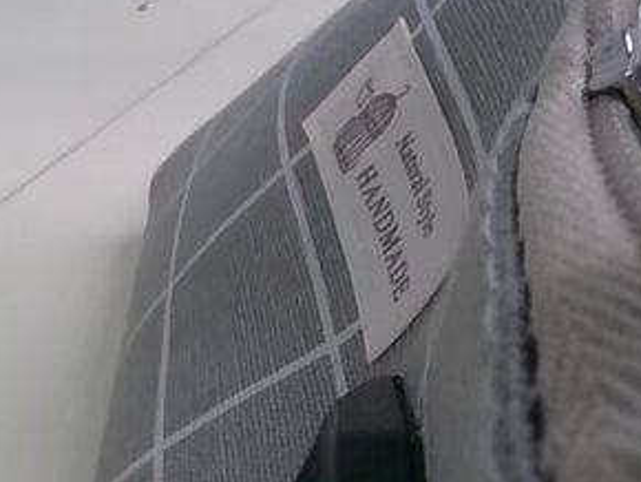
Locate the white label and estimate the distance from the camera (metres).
(x=392, y=184), 0.126 m
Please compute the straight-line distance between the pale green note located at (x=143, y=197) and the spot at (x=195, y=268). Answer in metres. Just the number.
not in this picture
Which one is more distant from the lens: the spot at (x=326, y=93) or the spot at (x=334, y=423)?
spot at (x=326, y=93)
